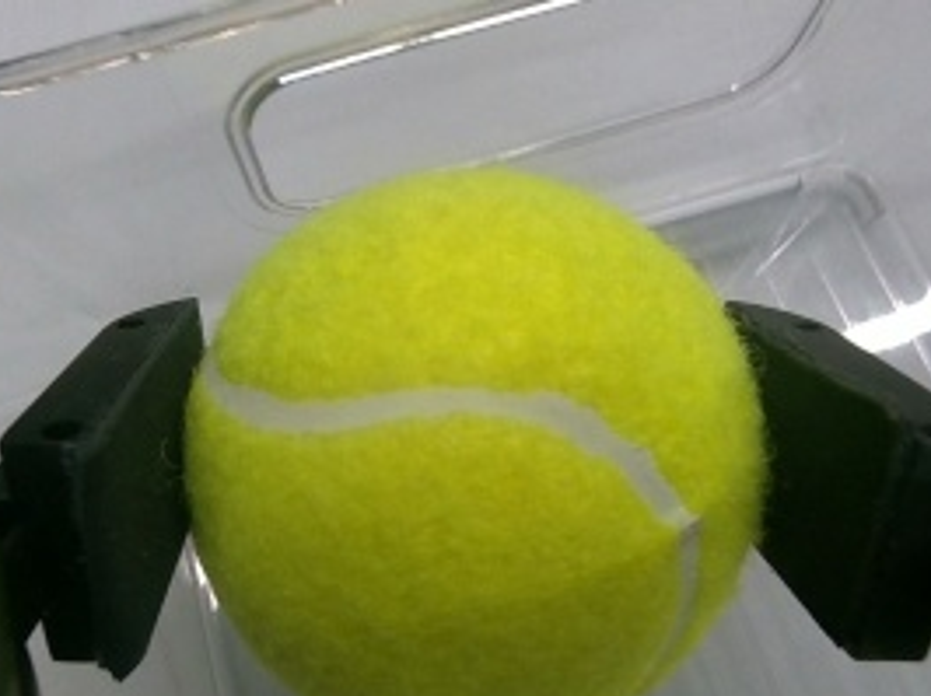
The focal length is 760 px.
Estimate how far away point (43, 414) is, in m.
0.079
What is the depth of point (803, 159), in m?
0.158
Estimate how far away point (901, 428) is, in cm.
7.6
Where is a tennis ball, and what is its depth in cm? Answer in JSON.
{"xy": [474, 445], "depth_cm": 7.4}
